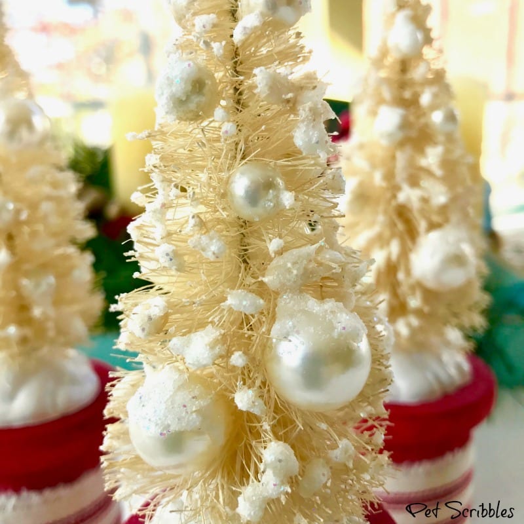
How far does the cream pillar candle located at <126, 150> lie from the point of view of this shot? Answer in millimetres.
679 mm
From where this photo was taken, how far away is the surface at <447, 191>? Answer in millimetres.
473 mm
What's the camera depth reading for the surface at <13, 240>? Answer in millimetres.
469 mm
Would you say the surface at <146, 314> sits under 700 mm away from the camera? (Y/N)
Y
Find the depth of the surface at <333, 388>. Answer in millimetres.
357 mm
